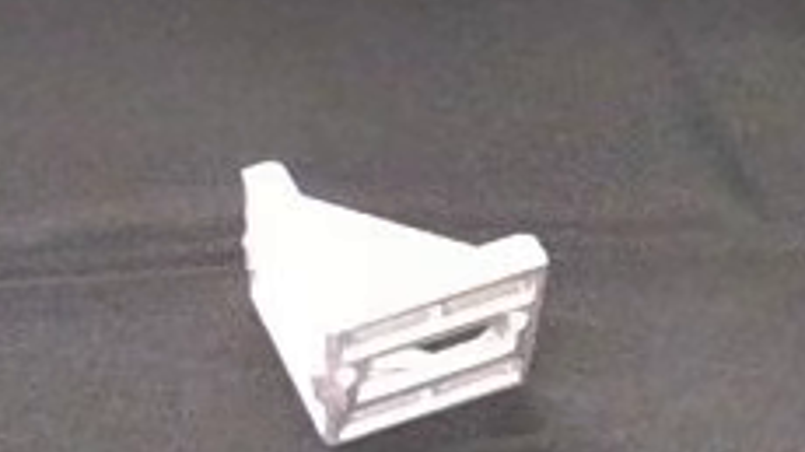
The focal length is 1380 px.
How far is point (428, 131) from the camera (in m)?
0.30
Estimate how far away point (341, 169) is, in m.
0.30
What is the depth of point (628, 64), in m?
0.32
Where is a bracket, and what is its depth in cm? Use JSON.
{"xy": [393, 320], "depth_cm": 22.5}
